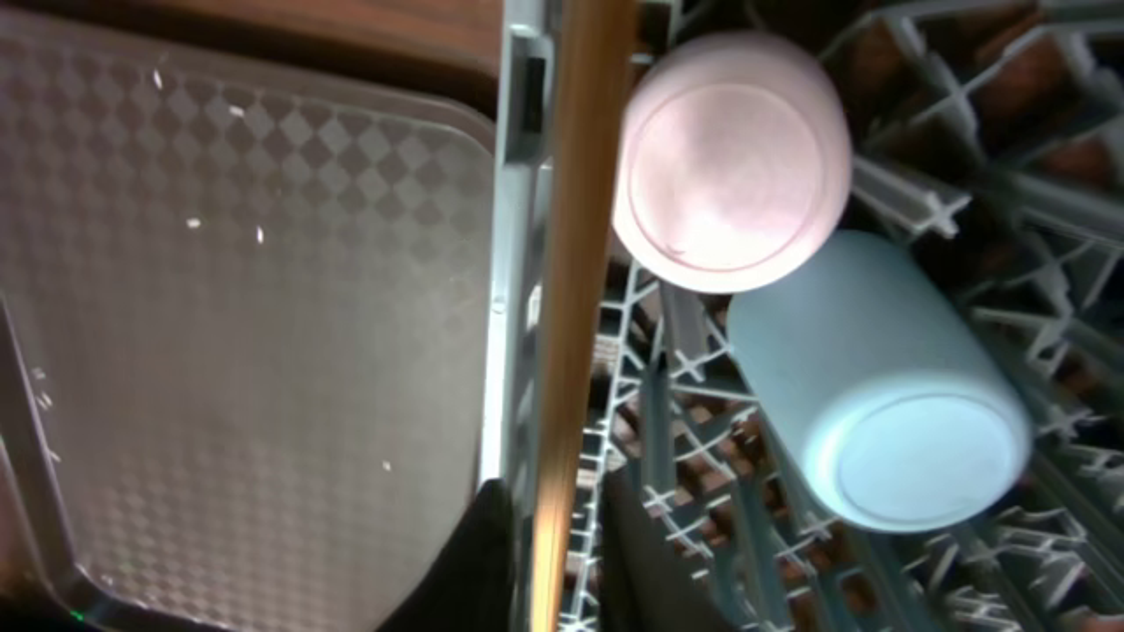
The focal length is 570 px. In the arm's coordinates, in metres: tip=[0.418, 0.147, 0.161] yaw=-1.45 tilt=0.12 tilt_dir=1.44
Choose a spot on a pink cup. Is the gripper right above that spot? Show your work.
Pink cup: pixel (734, 143)
Going straight down, the gripper lands at: (605, 246)
Offset right in the image ≈ 0.033 m
Offset up in the image ≈ 0.054 m
Image right, in the arm's axes = (cos(yaw), sin(yaw)) = (cos(-1.45), sin(-1.45)) = (0.121, -0.993)
Image up, in the arm's axes = (-sin(yaw), cos(yaw)) = (0.993, 0.121)
Move = offset right × image right + offset up × image up = 0.033 × (0.121, -0.993) + 0.054 × (0.993, 0.121) = (0.058, -0.026) m
New position = tip + move = (0.418, 0.147) + (0.058, -0.026) = (0.476, 0.121) m
Length of the move = √(0.058² + (-0.026)²) = 0.064 m
Lined up (within 0.02 m)? 0.064 ≥ 0.02, so no
